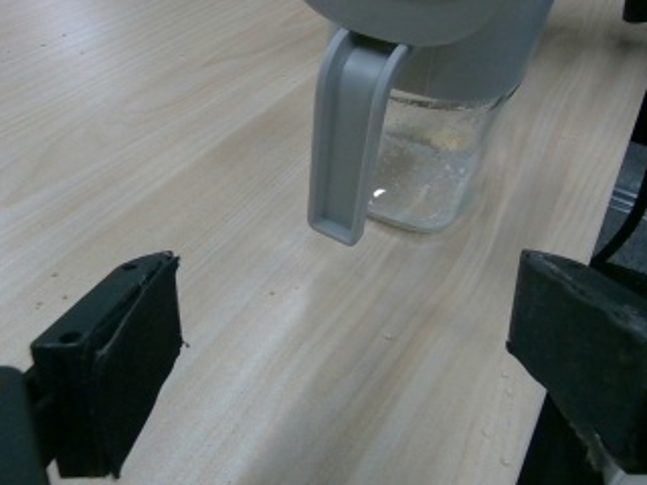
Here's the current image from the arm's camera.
Q: Could you estimate how far point (102, 271) is from the camera? Measure in inches.
A: ~7.2 in
Q: Is point (104, 201) located more distant from the camera compared to point (435, 172)?
A: yes
Q: Distance between point (102, 271) and point (435, 172) please
Measure in inches.
A: ~5.7 in
Q: How much is the distance from point (492, 429) to point (542, 267)? Measure in inches.
A: ~3.3 in
Q: I want to know how far point (492, 429) is from the camera. Measure in inches.
A: ~5.8 in
